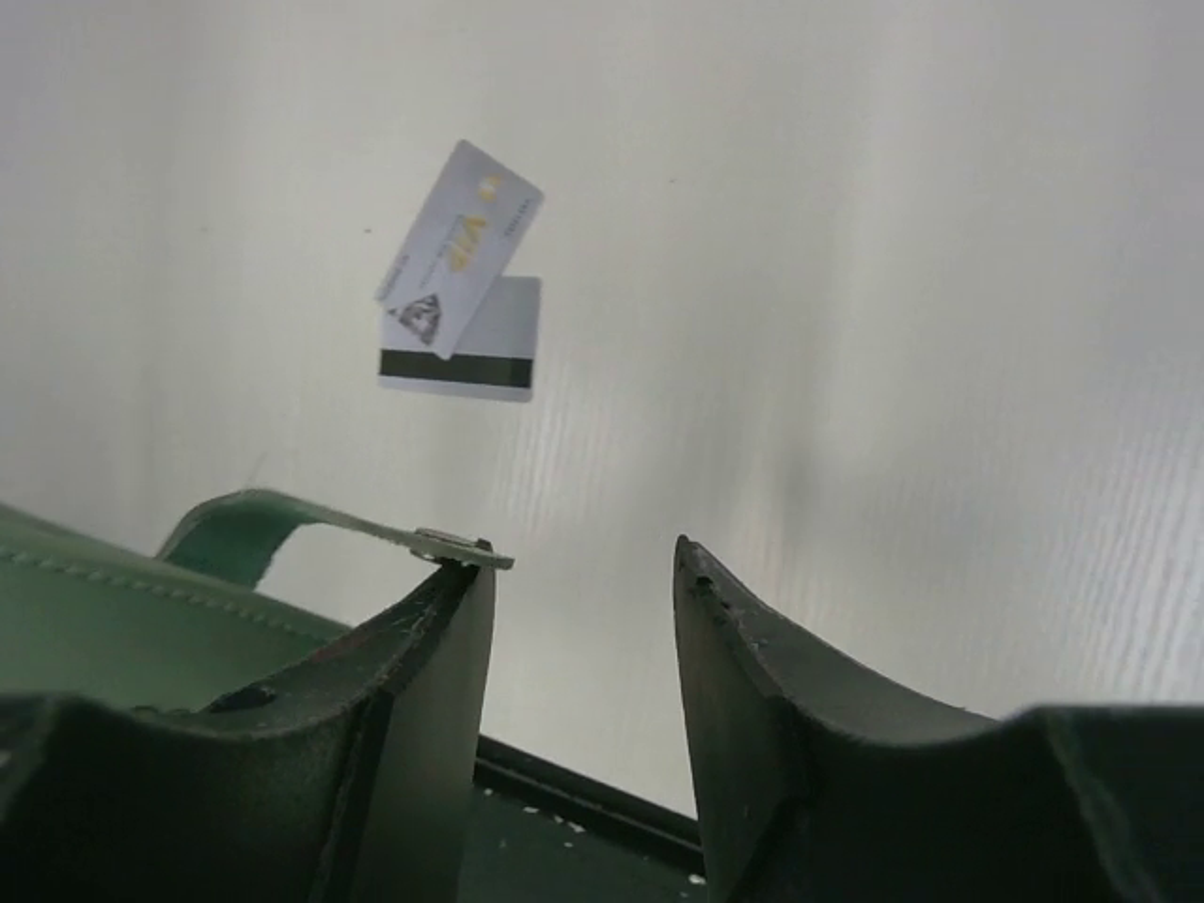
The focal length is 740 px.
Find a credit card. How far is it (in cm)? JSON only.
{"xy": [471, 226], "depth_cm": 32.9}
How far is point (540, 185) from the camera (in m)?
0.314
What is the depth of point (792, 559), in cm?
27.4
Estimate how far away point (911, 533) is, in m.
0.256
